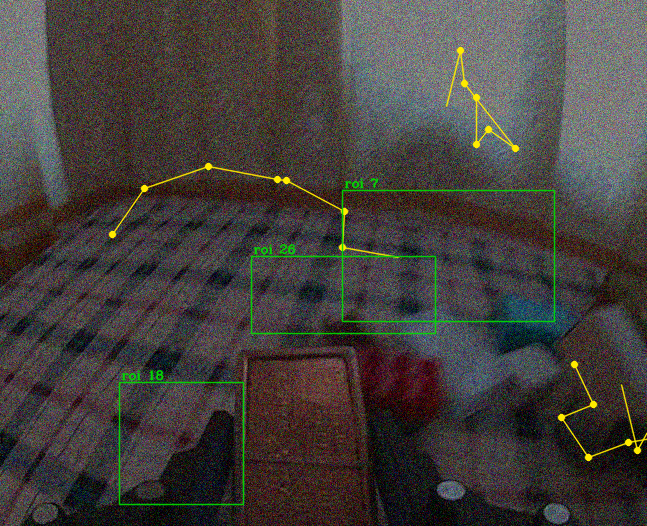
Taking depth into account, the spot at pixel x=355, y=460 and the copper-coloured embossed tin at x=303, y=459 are 1.6 centimeters apart.
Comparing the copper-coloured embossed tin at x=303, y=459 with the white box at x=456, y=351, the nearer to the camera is the copper-coloured embossed tin.
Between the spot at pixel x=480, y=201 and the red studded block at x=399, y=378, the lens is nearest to the red studded block at x=399, y=378.
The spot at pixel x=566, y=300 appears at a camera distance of 33.8 centimeters.
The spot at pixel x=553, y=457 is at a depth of 17.3 centimeters.
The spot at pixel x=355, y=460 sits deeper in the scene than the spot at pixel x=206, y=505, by 2.4 centimeters.
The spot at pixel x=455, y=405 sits 19.2 centimeters from the camera.
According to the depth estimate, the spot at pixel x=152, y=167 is 47.4 centimeters from the camera.
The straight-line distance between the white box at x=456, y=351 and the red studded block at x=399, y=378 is 6.1 centimeters.
